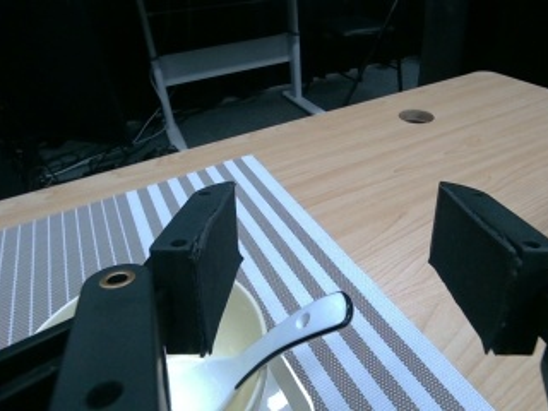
How far off is the spot at pixel x=504, y=197 from whoever took this picture in centimetres? Roughly is fine. Leave out the unit.
35
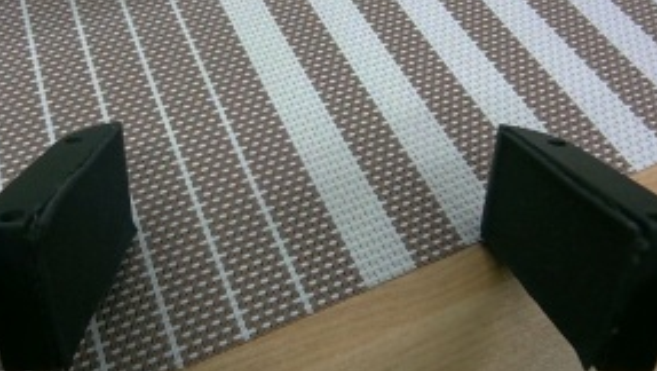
How far off is the placemat near x=266, y=106 from whoever took this picture in centimetres? Roughly is fine. Leave out the unit.
12
